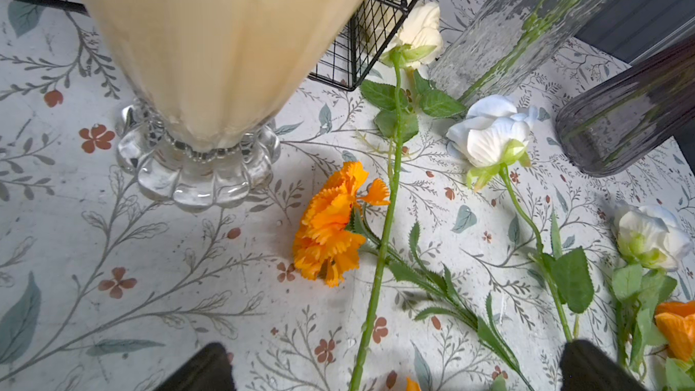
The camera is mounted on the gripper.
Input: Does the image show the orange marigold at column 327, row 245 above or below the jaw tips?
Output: The orange marigold at column 327, row 245 appears above the jaw tips in the image.
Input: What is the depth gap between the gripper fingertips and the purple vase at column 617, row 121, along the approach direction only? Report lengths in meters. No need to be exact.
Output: The purple vase at column 617, row 121: 0.31 meters.
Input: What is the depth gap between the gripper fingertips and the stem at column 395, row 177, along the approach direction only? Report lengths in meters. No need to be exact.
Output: The stem at column 395, row 177: 0.17 meters.
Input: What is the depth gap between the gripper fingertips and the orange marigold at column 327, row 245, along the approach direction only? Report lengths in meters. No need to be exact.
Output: The orange marigold at column 327, row 245: 0.10 meters.
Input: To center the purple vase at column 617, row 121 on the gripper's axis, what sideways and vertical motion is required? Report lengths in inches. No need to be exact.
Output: The in-plane displacement from the gripper axis to the purple vase at column 617, row 121 amounts to 10 inches to the right and 2 inches down.
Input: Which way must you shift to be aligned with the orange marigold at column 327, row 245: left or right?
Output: That's left.
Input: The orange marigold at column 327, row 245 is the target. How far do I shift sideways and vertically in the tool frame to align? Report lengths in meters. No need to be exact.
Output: It's 0.04 meters to the left and 0.04 meters down in the gripper's frame.
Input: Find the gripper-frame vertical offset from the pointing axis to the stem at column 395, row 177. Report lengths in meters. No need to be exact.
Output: The up/down offset of the stem at column 395, row 177 from the tool axis, in the gripper's own frame, is 0.04 meters down.
